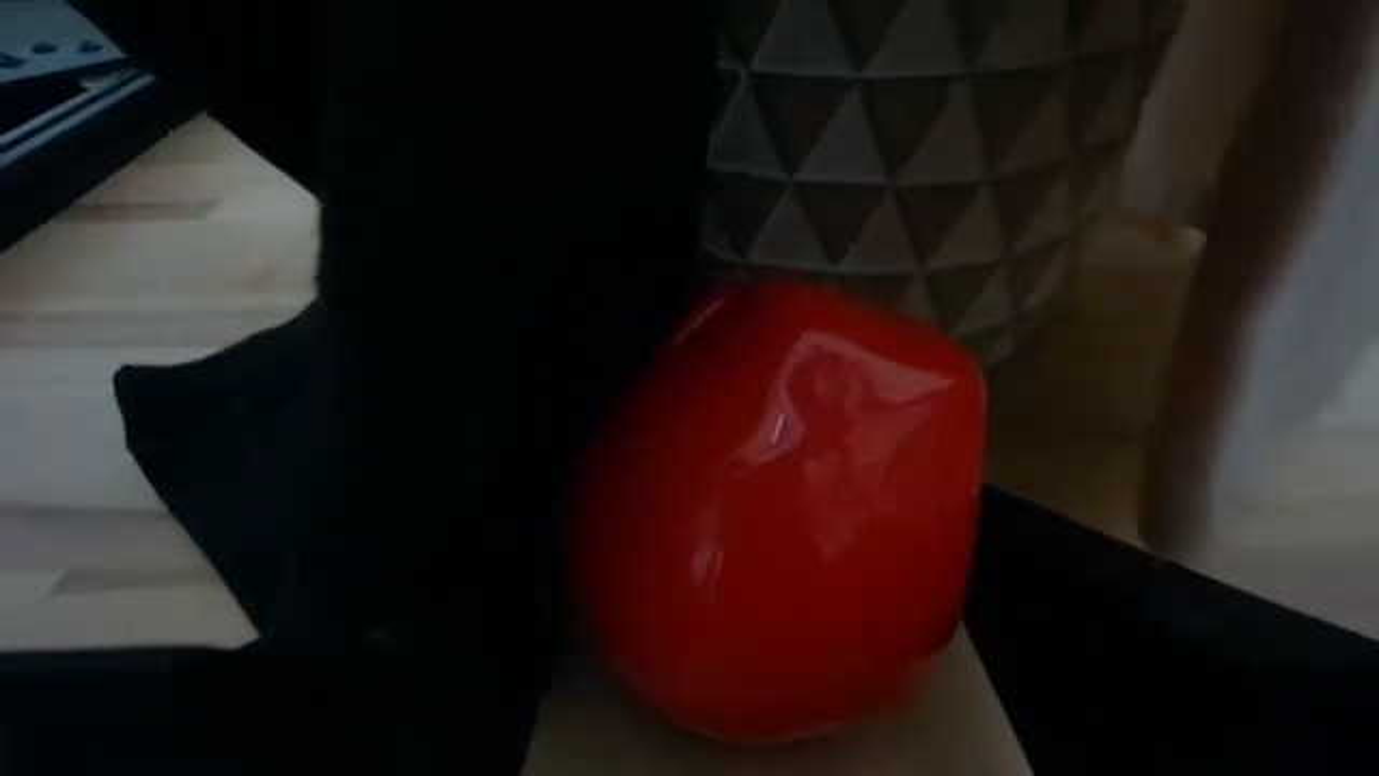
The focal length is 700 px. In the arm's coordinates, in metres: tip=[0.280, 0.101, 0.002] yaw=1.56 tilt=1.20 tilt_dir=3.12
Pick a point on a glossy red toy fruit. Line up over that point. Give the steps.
Glossy red toy fruit: pixel (781, 507)
Spot straight below the gripper: (758, 516)
Gap right in the image ~ -0.002 m
Gap up in the image ~ -0.022 m
Image right, in the arm's axes = (cos(yaw), sin(yaw)) = (cos(1.56), sin(1.56)) = (0.011, 1.000)
Image up, in the arm's axes = (-sin(yaw), cos(yaw)) = (-1.000, 0.011)
Move = gap right * image right + gap up * image up = -0.002 * (0.011, 1.000) + (-0.022) * (-1.000, 0.011) = (0.022, -0.002) m
Goal = tip + move = (0.280, 0.101) + (0.022, -0.002) = (0.302, 0.099) m
Distance to move = sqrt(0.022**2 + (-0.002)**2) = 0.022 m
Already lined up (within 0.02 m)? 0.022 >= 0.02, so no
